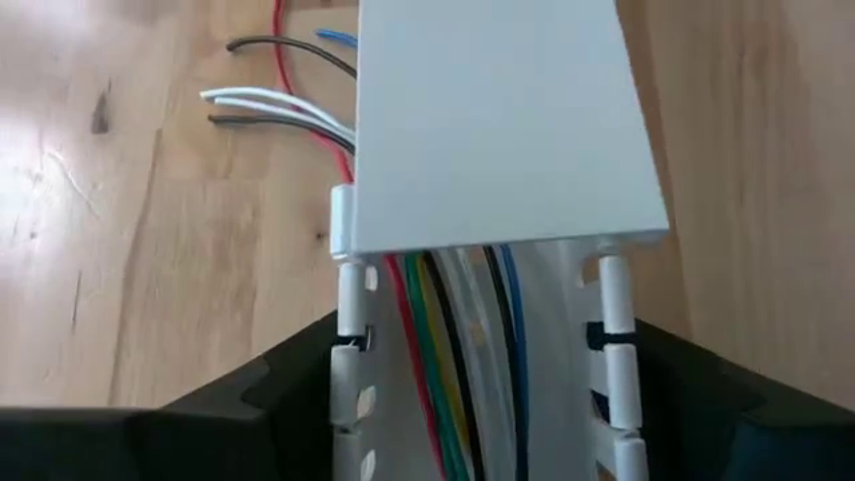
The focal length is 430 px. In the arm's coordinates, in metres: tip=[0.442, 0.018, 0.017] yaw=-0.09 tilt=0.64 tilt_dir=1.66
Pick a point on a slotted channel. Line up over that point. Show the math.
Slotted channel: pixel (608, 333)
Spot straight below the gripper: (473, 324)
Offset right in the image ~ 0.028 m
Offset up in the image ~ -0.007 m
Image right, in the arm's axes = (cos(yaw), sin(yaw)) = (cos(-0.09), sin(-0.09)) = (0.996, -0.090)
Image up, in the arm's axes = (-sin(yaw), cos(yaw)) = (0.090, 0.996)
Move = offset right * image right + offset up * image up = 0.028 * (0.996, -0.090) + (-0.007) * (0.090, 0.996) = (0.027, -0.009) m
Target = tip + move = (0.442, 0.018) + (0.027, -0.009) = (0.469, 0.009) m
Distance to move = sqrt(0.027**2 + (-0.009)**2) = 0.028 m
Lined up before moving (within 0.02 m)? 0.028 >= 0.02, so no
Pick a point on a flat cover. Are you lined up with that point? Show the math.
Flat cover: pixel (494, 120)
Spot straight below the gripper: (473, 324)
Offset right in the image ~ 0.008 m
Offset up in the image ~ 0.035 m
Image right, in the arm's axes = (cos(yaw), sin(yaw)) = (cos(-0.09), sin(-0.09)) = (0.996, -0.090)
Image up, in the arm's axes = (-sin(yaw), cos(yaw)) = (0.090, 0.996)
Move = offset right * image right + offset up * image up = 0.008 * (0.996, -0.090) + 0.035 * (0.090, 0.996) = (0.011, 0.034) m
Target = tip + move = (0.442, 0.018) + (0.011, 0.034) = (0.453, 0.052) m
Distance to move = sqrt(0.011**2 + 0.034**2) = 0.036 m
Lined up (within 0.02 m)? 0.036 >= 0.02, so no
